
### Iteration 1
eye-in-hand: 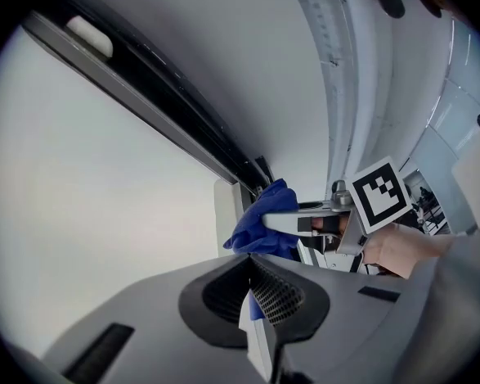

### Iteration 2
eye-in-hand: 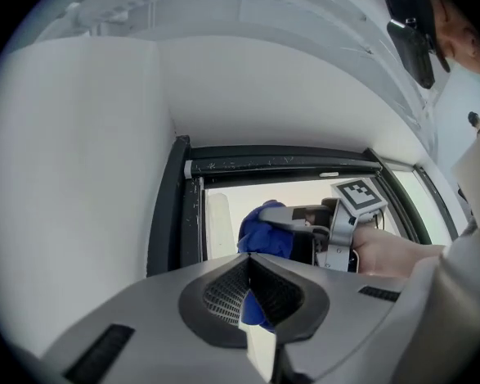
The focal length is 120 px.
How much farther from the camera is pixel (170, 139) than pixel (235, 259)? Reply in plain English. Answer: Approximately 20.1 cm.
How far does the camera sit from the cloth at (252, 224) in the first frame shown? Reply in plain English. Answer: Depth: 18.3 cm.
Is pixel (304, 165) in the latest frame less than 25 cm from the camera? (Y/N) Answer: N.
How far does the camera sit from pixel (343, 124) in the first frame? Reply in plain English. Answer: 52.5 cm.
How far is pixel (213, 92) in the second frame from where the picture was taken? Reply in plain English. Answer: 25.5 cm from the camera.
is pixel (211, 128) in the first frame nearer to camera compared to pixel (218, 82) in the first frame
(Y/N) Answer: Y.
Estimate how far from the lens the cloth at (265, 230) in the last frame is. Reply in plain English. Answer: It's 17.1 cm away.
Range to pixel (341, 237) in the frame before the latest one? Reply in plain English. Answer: Depth: 11.3 cm.
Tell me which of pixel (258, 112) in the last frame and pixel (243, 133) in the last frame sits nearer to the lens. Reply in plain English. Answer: Pixel (258, 112) in the last frame is closest.
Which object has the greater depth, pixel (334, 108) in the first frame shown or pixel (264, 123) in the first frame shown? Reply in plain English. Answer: Pixel (334, 108) in the first frame shown sits farther back.
